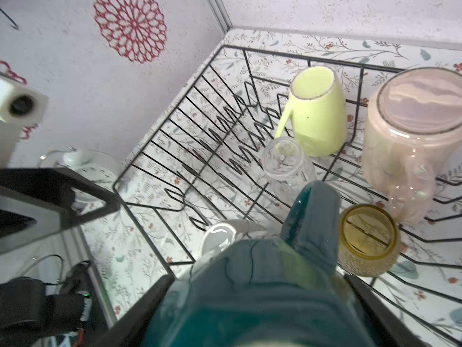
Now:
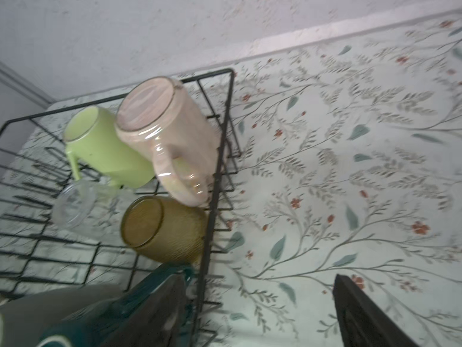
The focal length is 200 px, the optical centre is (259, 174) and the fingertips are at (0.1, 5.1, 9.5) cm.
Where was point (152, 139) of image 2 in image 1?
[416, 148]
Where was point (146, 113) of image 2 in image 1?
[426, 114]
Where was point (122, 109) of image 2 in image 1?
[388, 95]
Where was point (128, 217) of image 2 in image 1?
[348, 216]
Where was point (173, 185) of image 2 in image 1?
[410, 202]
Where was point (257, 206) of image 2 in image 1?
[448, 251]
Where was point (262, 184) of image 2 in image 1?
out of view
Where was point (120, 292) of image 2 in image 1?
[270, 235]
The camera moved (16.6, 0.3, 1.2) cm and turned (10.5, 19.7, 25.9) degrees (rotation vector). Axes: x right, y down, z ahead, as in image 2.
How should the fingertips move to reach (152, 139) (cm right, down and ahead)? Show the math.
Match in image 1: (416, 148)
Lens distortion: small
With the camera's turn undone = (416, 148) rotated by (-10.5, -19.7, -25.9) degrees = (311, 145)
Parallax in x = 311 - 152 = 159 px
Pixels from centre = 311 - 259 = 52 px
Depth = (focal length * move right - pixels from centre * move ahead) / parallax = (200 * 16.6 - 52 * 1.2) / 159 = (3320 - 62.4) / 159 = 3257.6 / 159 = 20.5 cm
Right of the camera ~ -11.0 cm
Down from the camera ~ -3.4 cm
From the fingertips = (right, down, depth) - fingertips = (-11.0, -3.4, 20.5) - (0.1, 5.1, 9.5) = (-11.1, -8.5, 11.0) cm
Between the fingers? no
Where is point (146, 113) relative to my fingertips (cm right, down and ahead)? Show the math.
Match in image 1: (426, 114)
Lens distortion: small
With the camera's turn undone = (426, 114) rotated by (-10.5, -19.7, -25.9) degrees = (304, 119)
Parallax in x = 304 - 146 = 158 px
Pixels from centre = 304 - 259 = 45 px
Depth = (focal length * move right - pixels from centre * move ahead) / parallax = (200 * 16.6 - 45 * 1.2) / 158 = (3320 - 54) / 158 = 3266 / 158 = 20.7 cm
Right of the camera ~ -11.7 cm
Down from the camera ~ -5.9 cm
From the fingertips = (right, down, depth) - fingertips = (-11.7, -5.9, 20.7) - (0.1, 5.1, 9.5) = (-11.8, -11.0, 11.2) cm
Between the fingers? no
